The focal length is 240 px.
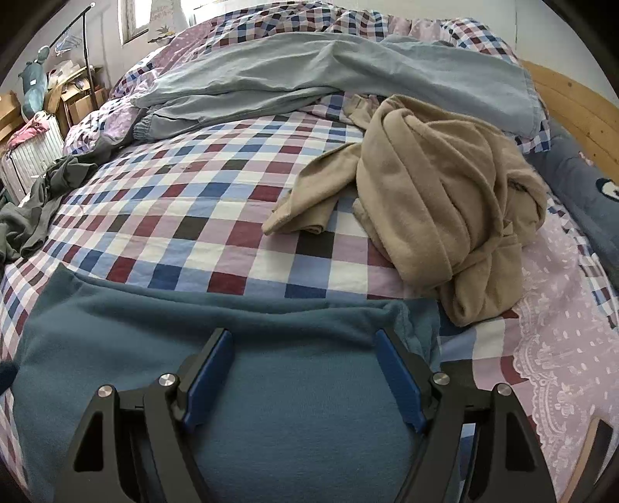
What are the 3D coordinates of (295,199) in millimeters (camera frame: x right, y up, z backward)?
(-7, 48, -160)

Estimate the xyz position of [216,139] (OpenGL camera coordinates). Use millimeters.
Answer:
(-127, 184, -287)

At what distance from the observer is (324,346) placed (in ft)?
0.369

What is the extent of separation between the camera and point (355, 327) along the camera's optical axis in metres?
0.116

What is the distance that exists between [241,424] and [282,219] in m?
0.119

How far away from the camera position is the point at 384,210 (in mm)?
148

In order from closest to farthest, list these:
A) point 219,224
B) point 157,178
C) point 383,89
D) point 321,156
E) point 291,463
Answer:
1. point 291,463
2. point 219,224
3. point 321,156
4. point 157,178
5. point 383,89

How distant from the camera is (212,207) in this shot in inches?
7.32

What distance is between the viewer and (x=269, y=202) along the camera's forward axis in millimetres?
189

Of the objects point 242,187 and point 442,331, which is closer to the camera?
point 442,331

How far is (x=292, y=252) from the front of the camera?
160mm

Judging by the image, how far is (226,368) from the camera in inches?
3.95

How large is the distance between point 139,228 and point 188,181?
0.073 meters

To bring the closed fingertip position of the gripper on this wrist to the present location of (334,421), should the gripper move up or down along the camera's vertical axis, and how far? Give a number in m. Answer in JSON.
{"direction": "down", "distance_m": 0.027}

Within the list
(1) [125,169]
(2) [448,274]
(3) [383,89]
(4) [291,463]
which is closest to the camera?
(4) [291,463]

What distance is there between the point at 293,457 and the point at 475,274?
0.137m

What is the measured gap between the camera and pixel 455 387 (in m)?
0.065

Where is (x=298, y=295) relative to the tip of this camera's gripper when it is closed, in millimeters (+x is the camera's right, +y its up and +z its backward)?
(-5, 21, -11)

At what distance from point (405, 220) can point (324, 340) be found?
0.081m

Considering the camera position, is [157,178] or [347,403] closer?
[347,403]

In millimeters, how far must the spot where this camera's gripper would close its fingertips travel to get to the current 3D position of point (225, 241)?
88

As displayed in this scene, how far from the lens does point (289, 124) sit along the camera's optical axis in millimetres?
331

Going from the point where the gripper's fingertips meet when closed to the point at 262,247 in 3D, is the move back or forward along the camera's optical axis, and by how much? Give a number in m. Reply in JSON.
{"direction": "forward", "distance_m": 0.032}

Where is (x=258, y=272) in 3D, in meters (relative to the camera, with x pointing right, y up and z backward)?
(-0.030, -0.002, -0.149)

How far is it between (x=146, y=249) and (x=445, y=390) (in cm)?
21.1

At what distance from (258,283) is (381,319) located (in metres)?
0.076
